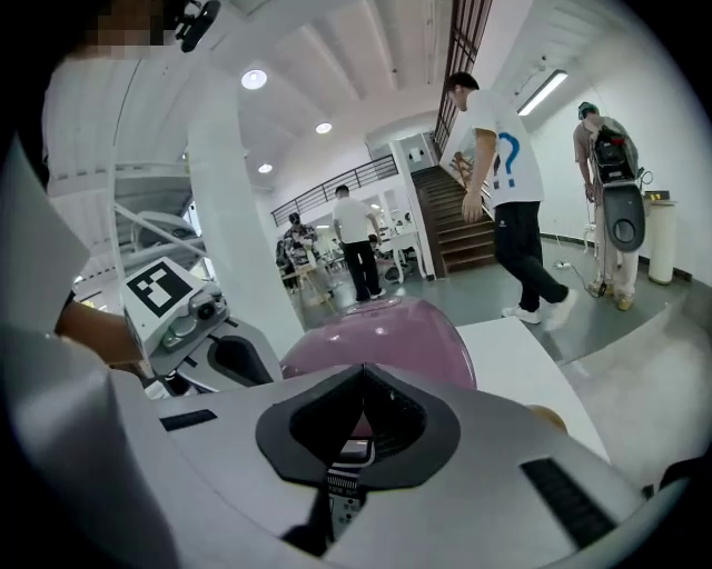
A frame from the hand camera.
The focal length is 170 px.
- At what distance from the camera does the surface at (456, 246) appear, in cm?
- 266.6cm
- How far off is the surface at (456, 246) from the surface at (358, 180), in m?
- 5.145m
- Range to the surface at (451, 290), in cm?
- 192.8cm
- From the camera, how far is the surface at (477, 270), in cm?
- 217.0cm
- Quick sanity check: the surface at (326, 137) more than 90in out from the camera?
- Yes
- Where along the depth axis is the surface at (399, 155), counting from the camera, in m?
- 1.963m
